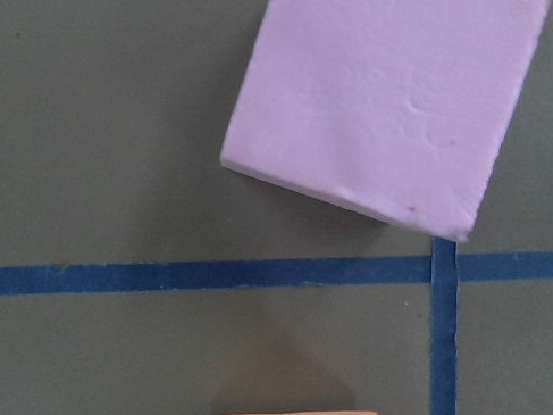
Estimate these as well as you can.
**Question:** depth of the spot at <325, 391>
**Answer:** Roughly 7.3 inches.

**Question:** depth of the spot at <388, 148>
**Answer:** Roughly 4.9 inches.

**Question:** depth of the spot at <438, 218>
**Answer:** Roughly 4.9 inches.

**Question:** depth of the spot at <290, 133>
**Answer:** Roughly 4.8 inches.

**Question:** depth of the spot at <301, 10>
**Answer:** Roughly 4.7 inches.

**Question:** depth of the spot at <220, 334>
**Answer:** Roughly 7.2 inches.

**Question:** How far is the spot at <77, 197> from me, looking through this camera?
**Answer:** Maybe 6.9 inches.

